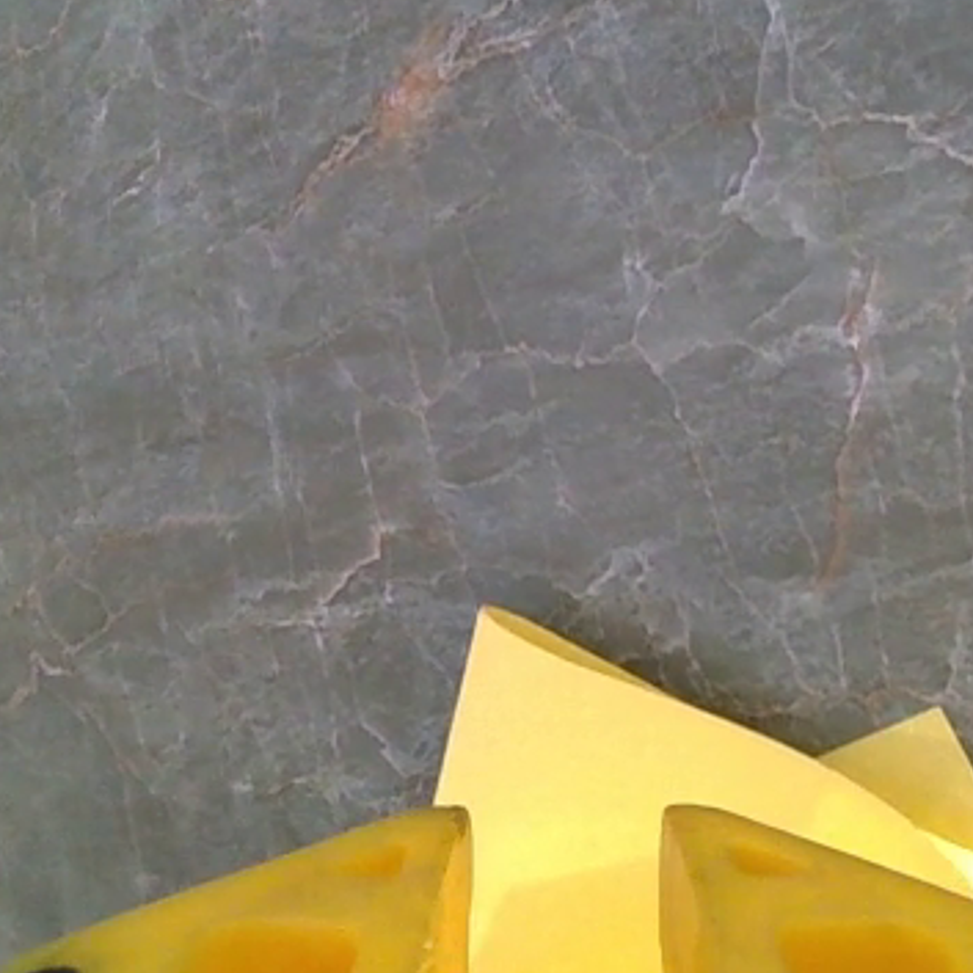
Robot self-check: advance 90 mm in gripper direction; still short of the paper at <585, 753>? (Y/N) N
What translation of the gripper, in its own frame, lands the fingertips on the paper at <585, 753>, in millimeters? right: 3 mm, then down: 38 mm, then forward: 57 mm
